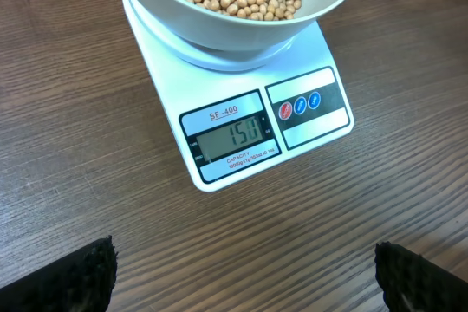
Q: Could you work out how far sideways the hand needs to shift to line up with the scale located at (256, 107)? Roughly is fine.
A: 3 mm right
Q: Teleop check — nudging the hand 70 mm forward, would it still be short of the scale?
A: yes
Q: How far are the fingers' ends from the bowl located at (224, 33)? Roughly is fine.
A: 117 mm
Q: right of the claw: the display?
A: no
Q: Forward distance along the approach axis, fingertips to the display? Roughly is fine.
A: 133 mm
Q: In the eye-in-hand camera, how far vertically is the scale from the gripper's approach line? Roughly is fine.
A: 9 mm up
